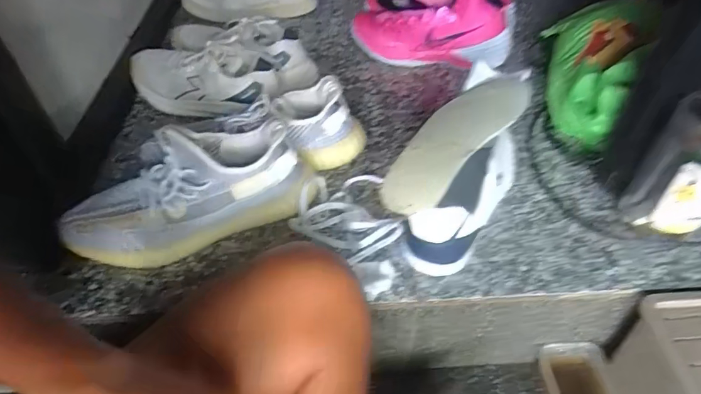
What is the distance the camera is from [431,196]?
1.530 feet

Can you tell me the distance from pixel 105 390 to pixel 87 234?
0.28m

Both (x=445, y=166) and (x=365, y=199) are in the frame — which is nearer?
(x=445, y=166)

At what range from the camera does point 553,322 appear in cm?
55.3

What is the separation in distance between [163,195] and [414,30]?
0.52 metres

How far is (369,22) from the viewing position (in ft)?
2.88

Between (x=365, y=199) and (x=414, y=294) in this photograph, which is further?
(x=365, y=199)

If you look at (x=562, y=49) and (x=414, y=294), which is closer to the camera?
(x=414, y=294)

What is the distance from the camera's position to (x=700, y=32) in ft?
1.61

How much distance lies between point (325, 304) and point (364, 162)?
0.31 metres

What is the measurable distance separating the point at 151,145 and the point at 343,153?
0.864ft

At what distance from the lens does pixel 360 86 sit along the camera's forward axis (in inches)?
31.78

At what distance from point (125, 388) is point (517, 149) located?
1.932 feet

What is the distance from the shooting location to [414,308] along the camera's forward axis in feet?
1.68

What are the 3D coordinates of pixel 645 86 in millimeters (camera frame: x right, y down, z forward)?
(371, -139, 564)

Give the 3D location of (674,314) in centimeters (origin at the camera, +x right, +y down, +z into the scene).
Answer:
(35.7, 12.9, 49.3)

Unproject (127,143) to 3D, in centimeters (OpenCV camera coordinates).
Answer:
(-35.6, -8.5, 71.4)

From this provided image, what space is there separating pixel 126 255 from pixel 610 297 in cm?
56.0

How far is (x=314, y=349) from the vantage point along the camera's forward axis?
385 millimetres

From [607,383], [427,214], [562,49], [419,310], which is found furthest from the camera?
[562,49]

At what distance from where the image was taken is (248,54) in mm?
689

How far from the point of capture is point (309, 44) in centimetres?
92.2

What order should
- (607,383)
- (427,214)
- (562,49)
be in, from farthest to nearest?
(562,49) → (607,383) → (427,214)
